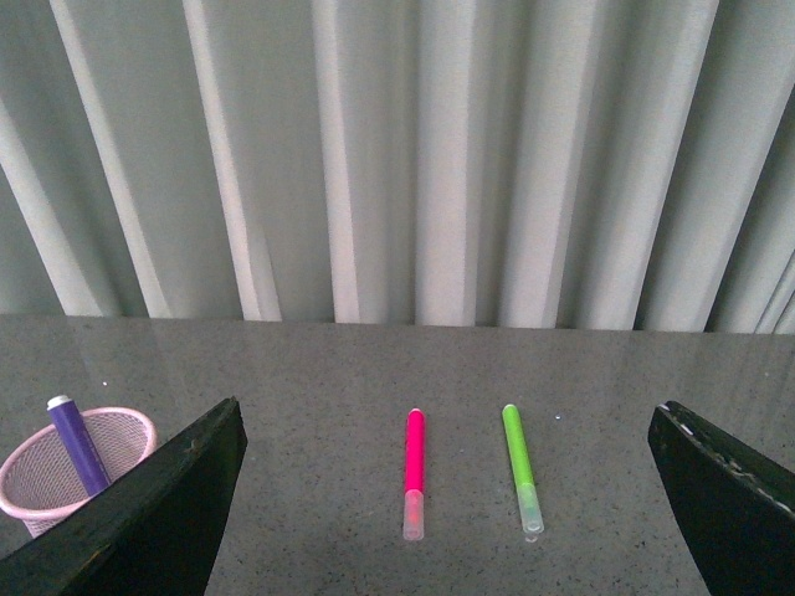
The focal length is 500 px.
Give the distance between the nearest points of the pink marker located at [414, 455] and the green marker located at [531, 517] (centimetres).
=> 7.5 cm.
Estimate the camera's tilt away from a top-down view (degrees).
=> 62 deg.
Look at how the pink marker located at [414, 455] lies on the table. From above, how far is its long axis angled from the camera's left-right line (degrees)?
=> 87 deg.
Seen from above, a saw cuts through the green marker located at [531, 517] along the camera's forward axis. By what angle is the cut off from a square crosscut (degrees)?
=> 87 deg.
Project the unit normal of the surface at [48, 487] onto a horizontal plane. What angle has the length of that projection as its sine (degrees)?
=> 71 deg.
